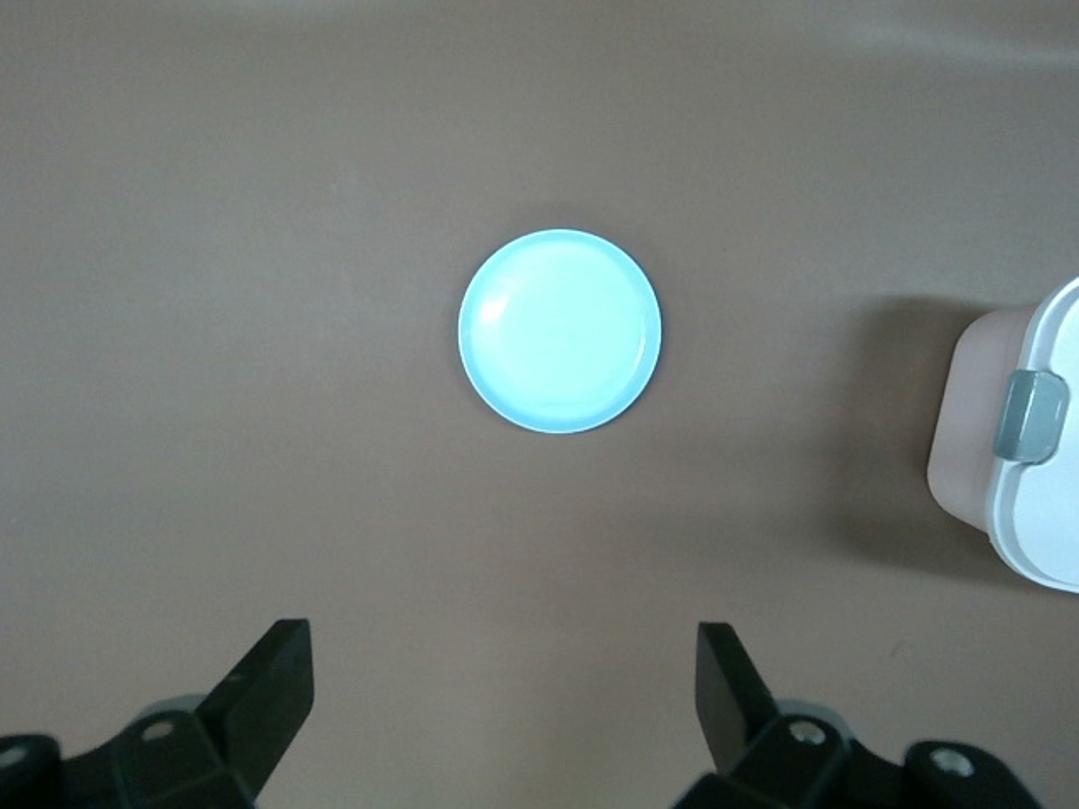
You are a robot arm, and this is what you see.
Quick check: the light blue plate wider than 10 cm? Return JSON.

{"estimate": true}

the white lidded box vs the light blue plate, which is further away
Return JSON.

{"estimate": "light blue plate"}

